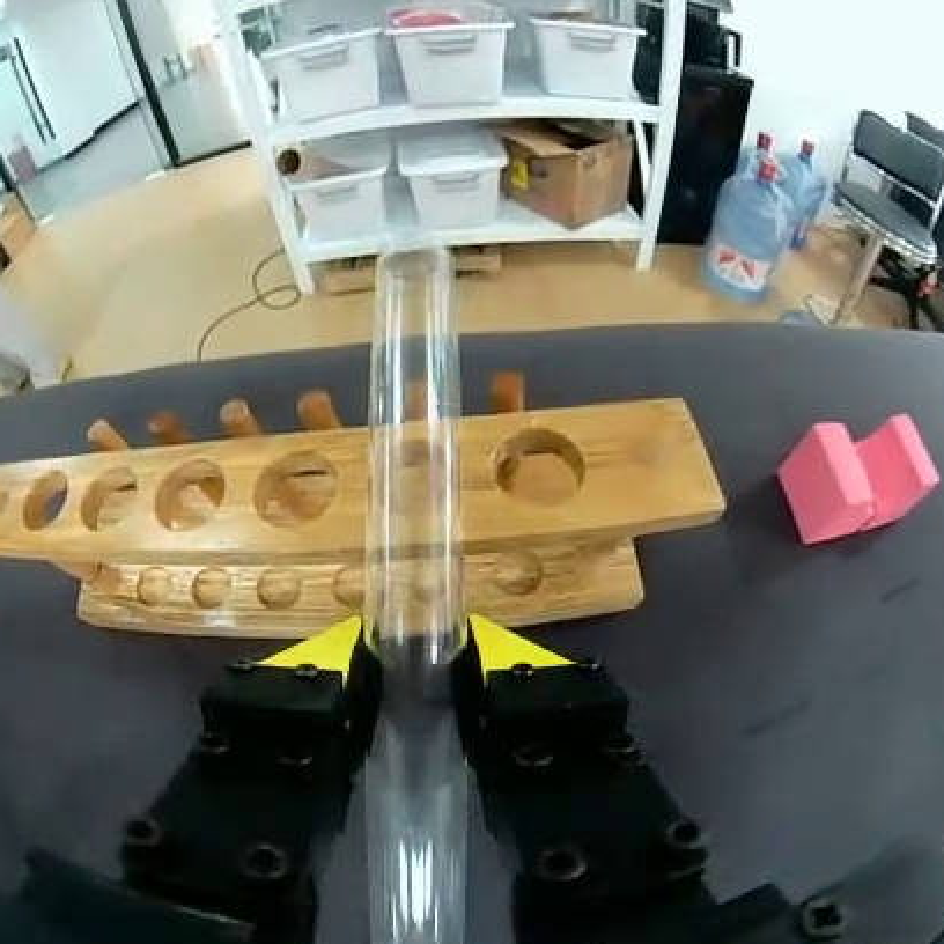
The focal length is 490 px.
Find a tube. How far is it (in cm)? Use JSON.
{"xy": [417, 783], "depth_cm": 8.2}
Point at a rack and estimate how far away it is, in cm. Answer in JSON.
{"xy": [524, 102], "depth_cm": 102.8}
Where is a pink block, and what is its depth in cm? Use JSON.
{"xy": [822, 477], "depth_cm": 16.0}
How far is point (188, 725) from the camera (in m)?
0.156
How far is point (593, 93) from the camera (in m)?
1.023
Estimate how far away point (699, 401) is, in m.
0.225
